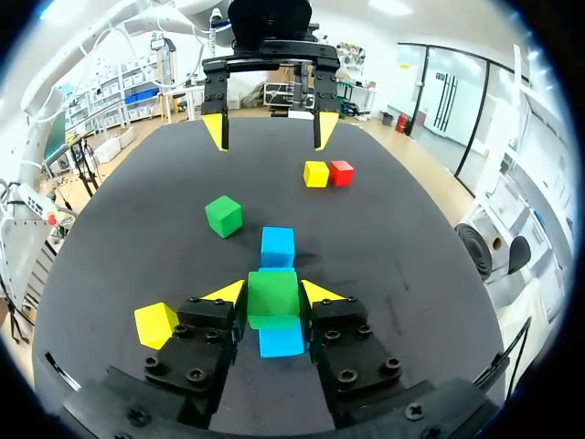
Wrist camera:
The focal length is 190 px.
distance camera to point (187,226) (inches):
9
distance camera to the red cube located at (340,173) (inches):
11
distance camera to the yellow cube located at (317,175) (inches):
11
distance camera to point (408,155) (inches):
99
